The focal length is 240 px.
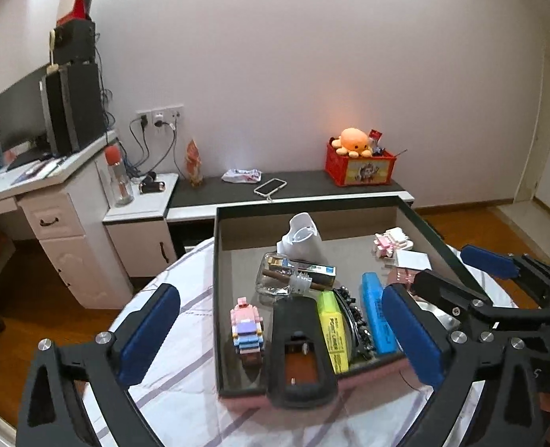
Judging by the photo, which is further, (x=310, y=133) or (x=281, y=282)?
(x=310, y=133)

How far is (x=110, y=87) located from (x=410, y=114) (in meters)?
1.642

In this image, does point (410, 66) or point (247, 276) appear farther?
point (410, 66)

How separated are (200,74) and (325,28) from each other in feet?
2.068

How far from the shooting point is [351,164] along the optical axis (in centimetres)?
108.7

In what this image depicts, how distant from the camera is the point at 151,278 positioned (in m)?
1.072

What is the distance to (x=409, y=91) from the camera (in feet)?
3.642

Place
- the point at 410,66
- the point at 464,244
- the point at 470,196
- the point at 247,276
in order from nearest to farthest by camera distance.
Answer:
the point at 247,276
the point at 410,66
the point at 464,244
the point at 470,196

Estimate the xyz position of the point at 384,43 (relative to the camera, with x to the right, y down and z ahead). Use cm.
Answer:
(57.7, -94.0, 93.4)

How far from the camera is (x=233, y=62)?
91.7 cm

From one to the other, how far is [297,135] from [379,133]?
1.545ft

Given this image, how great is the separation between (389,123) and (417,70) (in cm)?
39.4

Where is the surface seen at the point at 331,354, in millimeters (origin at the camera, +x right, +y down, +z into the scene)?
(51, 119, 195)

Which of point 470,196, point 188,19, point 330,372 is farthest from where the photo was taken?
point 470,196

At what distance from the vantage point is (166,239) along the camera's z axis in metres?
0.947

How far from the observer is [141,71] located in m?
0.842

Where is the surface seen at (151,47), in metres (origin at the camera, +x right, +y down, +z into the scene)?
(-0.564, -0.783, 0.787)

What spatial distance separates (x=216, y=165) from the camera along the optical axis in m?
1.200

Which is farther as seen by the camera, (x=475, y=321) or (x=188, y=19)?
(x=188, y=19)

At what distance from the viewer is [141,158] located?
1.084 m

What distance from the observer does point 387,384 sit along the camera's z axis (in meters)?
0.176

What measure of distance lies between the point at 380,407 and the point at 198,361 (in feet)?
0.571

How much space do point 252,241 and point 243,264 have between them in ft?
0.126
